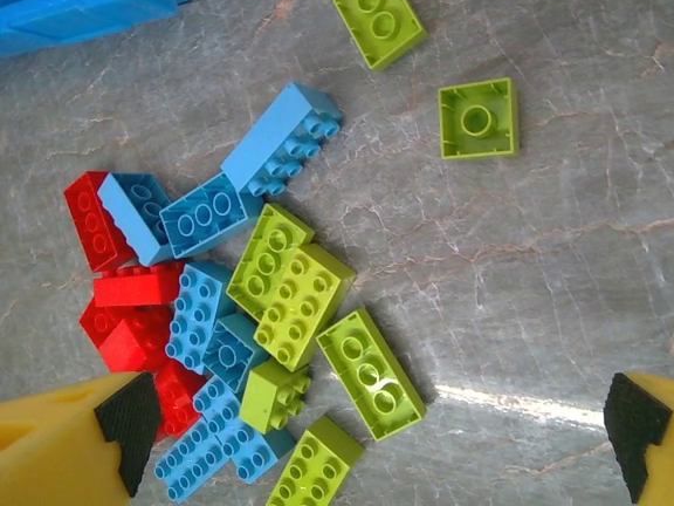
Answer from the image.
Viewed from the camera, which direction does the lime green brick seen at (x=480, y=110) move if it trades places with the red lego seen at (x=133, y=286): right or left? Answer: left
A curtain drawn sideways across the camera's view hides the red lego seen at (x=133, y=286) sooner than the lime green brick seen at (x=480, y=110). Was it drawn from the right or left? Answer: left
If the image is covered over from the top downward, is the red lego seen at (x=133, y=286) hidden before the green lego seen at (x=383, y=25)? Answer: no
